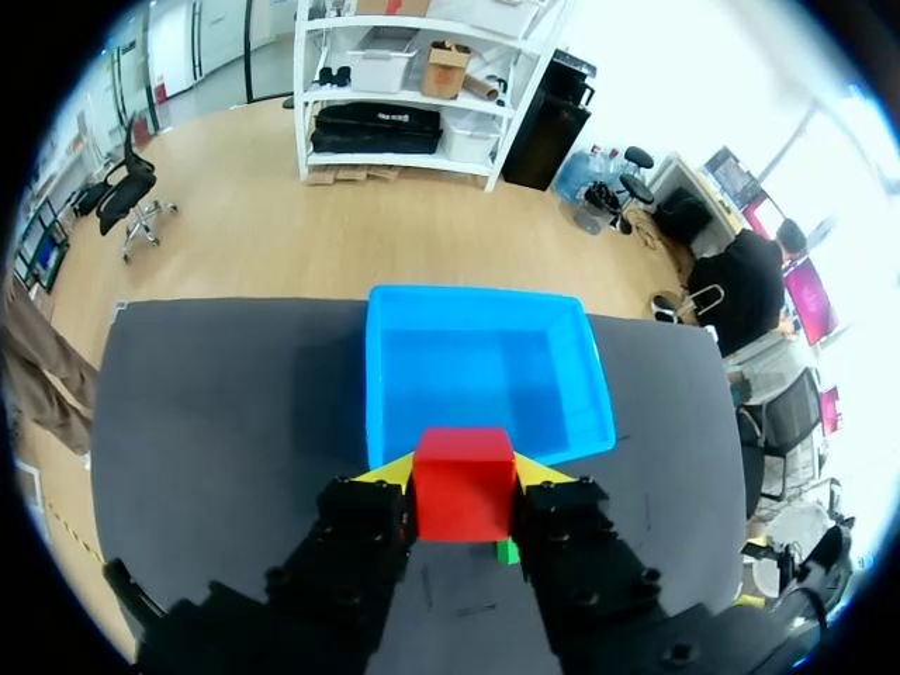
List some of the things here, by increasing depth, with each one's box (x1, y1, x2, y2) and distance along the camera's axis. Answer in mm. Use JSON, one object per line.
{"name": "green block", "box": [496, 540, 520, 565], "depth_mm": 224}
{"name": "blue plastic bin", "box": [366, 285, 616, 468], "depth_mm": 339}
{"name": "black case", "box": [311, 103, 442, 153], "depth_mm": 1171}
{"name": "white storage box", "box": [440, 110, 501, 163], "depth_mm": 1280}
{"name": "white metal shelf", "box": [307, 148, 494, 177], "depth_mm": 1396}
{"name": "blue water bottle", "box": [553, 145, 603, 204], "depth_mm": 1554}
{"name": "black office chair", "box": [612, 146, 654, 235], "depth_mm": 1556}

